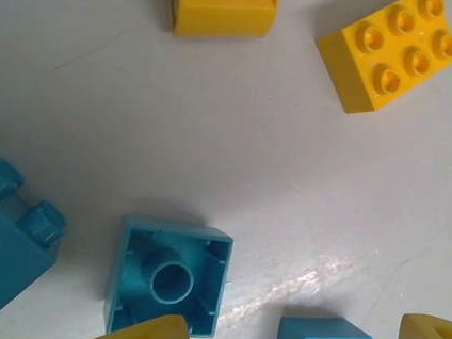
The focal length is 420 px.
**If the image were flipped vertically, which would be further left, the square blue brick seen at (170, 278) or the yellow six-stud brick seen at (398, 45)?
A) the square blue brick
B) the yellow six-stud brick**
A

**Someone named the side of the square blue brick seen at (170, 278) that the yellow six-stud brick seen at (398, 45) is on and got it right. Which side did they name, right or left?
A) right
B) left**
A

